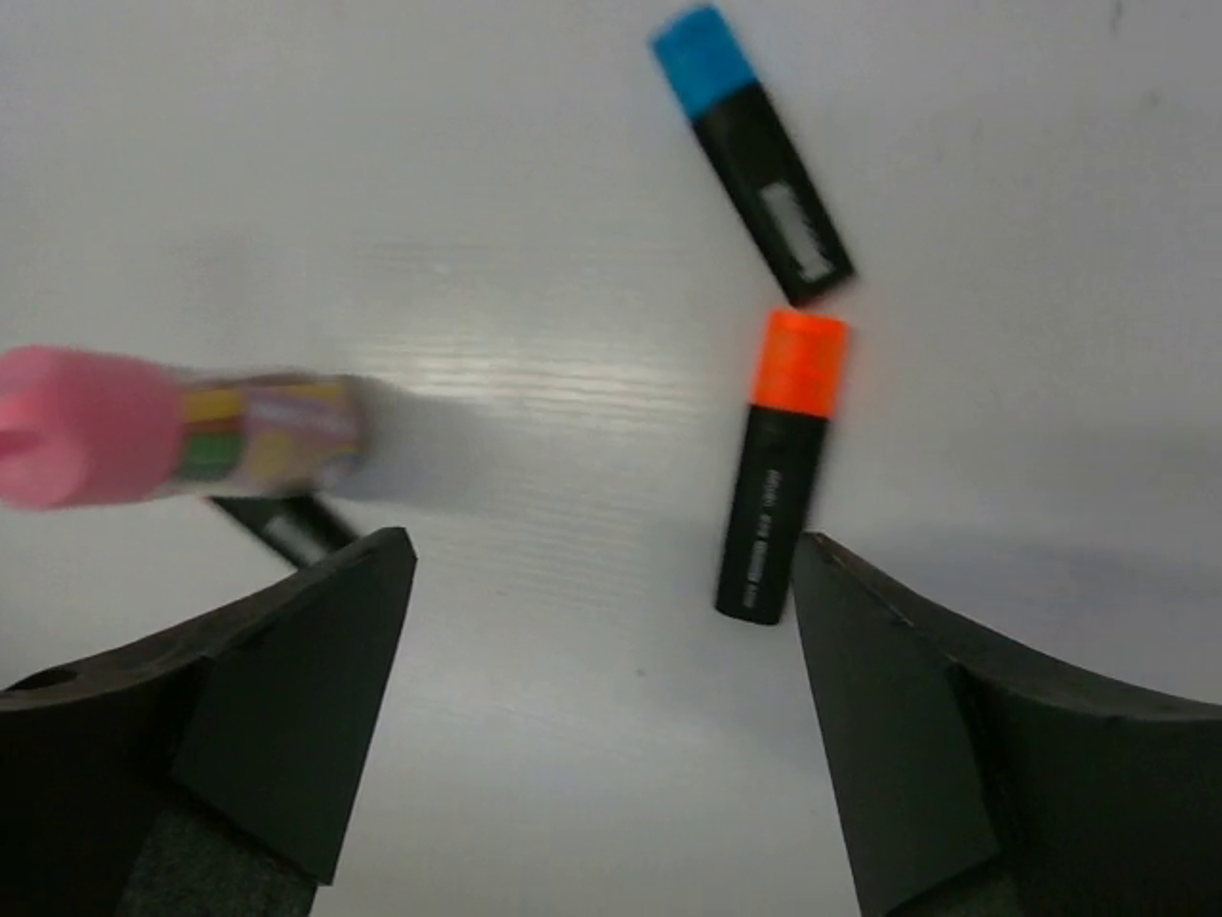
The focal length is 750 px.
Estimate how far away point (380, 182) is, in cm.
29.3
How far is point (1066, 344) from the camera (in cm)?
23.7
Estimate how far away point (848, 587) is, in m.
0.113
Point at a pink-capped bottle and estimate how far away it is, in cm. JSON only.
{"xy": [100, 428], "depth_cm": 18.3}
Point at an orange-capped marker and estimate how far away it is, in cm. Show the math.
Location: (791, 411)
Edges: (746, 620), (812, 314)
Apparent size = √((812 - 746)² + (620 - 314)²) = 313 px
Real size ≈ 10.4 cm
Distance = focal length · real size / apparent size = 750 · 10.4 / 313 = 24.9 cm
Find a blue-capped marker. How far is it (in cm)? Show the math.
Location: (711, 75)
Edges: (717, 172), (787, 136)
Apparent size = √((787 - 717)² + (172 - 136)²) = 79 px
Real size ≈ 2.5 cm
Distance = focal length · real size / apparent size = 750 · 2.5 / 79 = 23.7 cm
